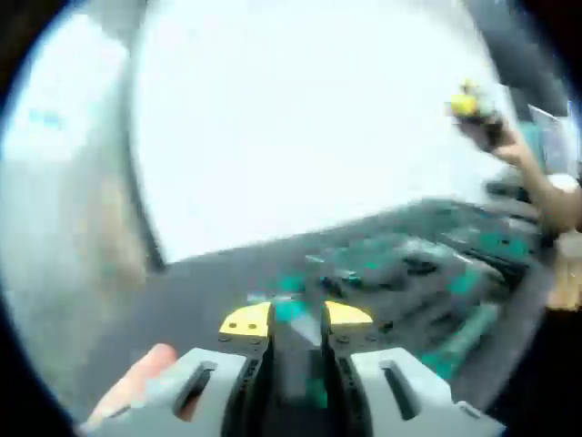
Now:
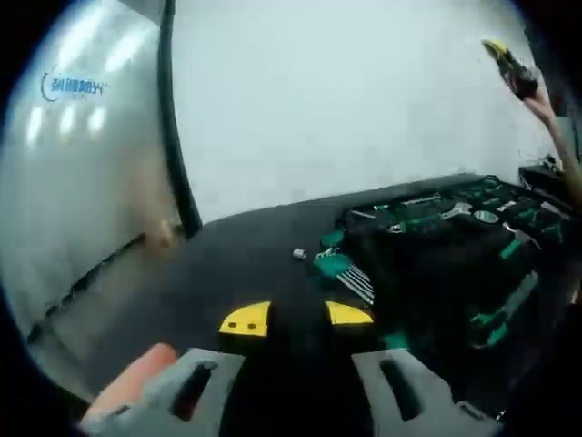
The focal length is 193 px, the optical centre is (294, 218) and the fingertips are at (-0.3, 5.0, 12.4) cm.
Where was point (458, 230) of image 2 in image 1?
[409, 271]
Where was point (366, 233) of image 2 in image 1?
[321, 278]
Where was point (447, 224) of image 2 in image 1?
[399, 265]
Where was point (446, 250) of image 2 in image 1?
[401, 292]
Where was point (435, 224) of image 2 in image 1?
[386, 266]
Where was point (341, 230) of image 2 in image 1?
[299, 272]
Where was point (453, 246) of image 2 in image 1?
[407, 288]
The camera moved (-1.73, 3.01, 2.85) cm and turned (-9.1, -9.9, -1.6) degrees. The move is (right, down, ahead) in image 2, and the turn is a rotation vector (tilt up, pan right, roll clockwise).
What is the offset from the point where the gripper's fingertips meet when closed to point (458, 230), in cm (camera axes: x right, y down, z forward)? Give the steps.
Same point in image 1: (409, 271)
Lens distortion: too large to triangulate
Depth ≈ 20.2 cm
Right of the camera ≈ 23.6 cm
Down from the camera ≈ 1.8 cm
Offset = (right, down, depth) − fingertips = (23.6, 1.8, 20.2) − (-0.3, 5.0, 12.4) = (23.9, -3.2, 7.8) cm
Is that point where the fingertips would close? no
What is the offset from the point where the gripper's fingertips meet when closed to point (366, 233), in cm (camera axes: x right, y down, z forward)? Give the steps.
Same point in image 1: (321, 278)
Lens distortion: too large to triangulate
Depth ≈ 27.1 cm
Right of the camera ≈ 10.5 cm
Down from the camera ≈ 2.2 cm
Offset = (right, down, depth) − fingertips = (10.5, 2.2, 27.1) − (-0.3, 5.0, 12.4) = (10.8, -2.8, 14.7) cm
Is that point where the fingertips would close? no
